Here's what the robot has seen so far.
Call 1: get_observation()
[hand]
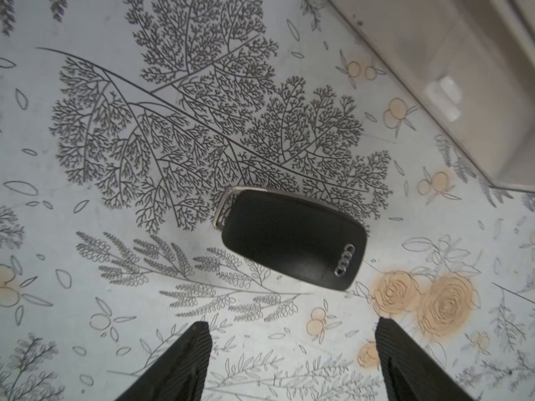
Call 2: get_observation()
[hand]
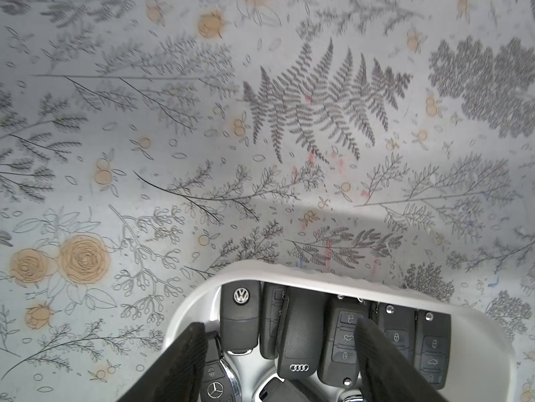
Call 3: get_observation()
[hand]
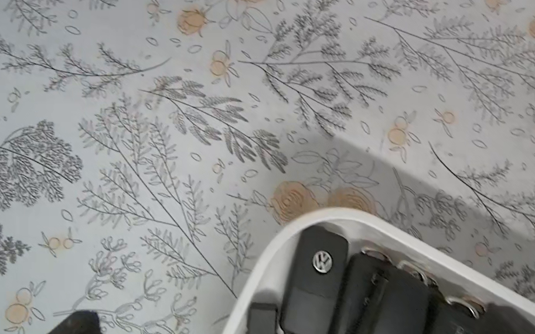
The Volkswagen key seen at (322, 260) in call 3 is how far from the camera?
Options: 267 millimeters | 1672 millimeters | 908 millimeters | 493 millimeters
267 millimeters
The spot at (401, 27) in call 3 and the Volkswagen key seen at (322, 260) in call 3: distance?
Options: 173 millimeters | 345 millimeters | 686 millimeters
173 millimeters
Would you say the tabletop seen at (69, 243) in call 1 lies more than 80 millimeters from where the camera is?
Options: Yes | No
Yes
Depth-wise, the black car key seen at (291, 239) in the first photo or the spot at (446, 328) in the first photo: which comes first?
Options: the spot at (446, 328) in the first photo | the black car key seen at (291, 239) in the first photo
the black car key seen at (291, 239) in the first photo
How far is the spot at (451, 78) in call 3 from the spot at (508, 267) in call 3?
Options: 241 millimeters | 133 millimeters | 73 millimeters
133 millimeters
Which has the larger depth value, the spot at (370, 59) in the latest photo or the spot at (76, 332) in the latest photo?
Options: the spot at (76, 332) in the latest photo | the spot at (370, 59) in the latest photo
the spot at (370, 59) in the latest photo
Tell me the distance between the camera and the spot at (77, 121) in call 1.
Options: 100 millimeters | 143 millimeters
100 millimeters
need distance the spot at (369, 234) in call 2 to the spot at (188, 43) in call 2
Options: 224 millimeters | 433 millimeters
224 millimeters
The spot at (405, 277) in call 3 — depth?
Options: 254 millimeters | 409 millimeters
254 millimeters
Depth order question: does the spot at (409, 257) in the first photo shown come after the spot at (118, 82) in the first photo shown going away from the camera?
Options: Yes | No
Yes
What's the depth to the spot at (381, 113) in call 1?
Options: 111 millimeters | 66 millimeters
111 millimeters
